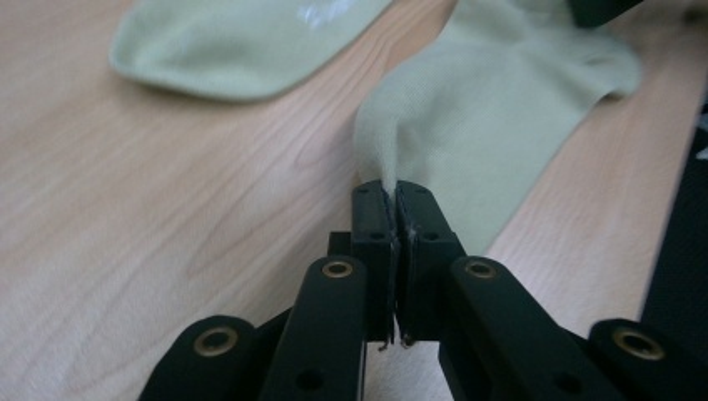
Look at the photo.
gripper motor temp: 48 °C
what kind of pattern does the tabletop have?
It has a light wood grain pattern.
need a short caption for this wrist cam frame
Gripper pinching a pale green sock
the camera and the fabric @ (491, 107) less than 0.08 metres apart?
No
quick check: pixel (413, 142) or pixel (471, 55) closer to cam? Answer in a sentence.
In the depth comparison of pixel (413, 142) and pixel (471, 55), the closer one is pixel (413, 142).
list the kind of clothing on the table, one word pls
Socks
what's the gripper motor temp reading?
48 °C
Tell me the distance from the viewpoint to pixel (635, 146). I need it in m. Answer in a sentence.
The estimated depth of pixel (635, 146) from the camera is 0.161 metres.
